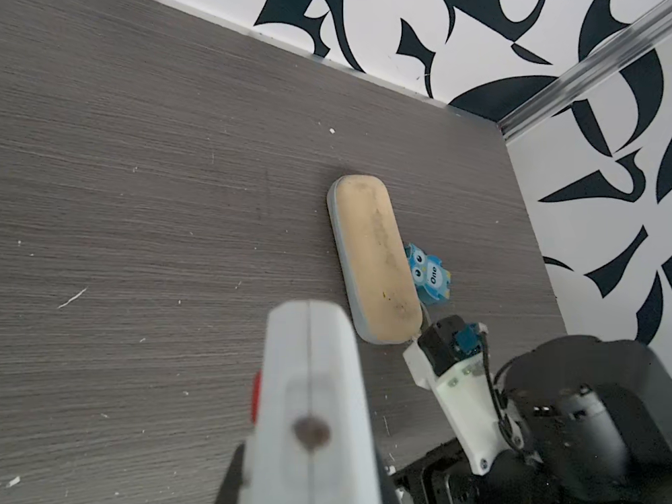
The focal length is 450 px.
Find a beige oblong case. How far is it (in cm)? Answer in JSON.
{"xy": [382, 297], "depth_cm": 46.0}
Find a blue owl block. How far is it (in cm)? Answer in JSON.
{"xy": [431, 278], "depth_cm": 54.8}
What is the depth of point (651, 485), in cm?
20.8
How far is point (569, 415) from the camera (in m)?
0.221
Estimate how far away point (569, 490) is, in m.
0.244
